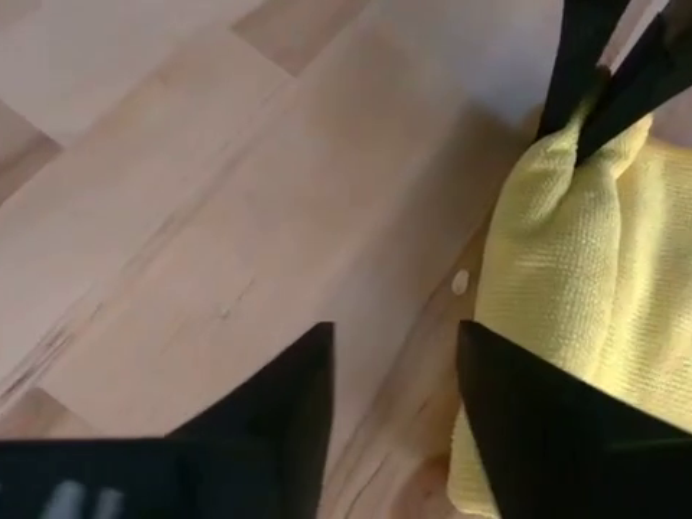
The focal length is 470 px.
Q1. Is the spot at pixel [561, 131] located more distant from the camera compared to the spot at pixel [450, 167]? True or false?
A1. False.

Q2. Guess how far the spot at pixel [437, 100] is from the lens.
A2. About 17.6 cm.

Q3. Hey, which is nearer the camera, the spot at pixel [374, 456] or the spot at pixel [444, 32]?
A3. The spot at pixel [374, 456].

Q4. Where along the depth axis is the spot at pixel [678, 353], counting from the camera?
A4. About 15.9 cm.

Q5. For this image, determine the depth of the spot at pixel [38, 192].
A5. About 14.3 cm.

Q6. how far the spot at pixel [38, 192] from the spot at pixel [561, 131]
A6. About 16.4 cm.

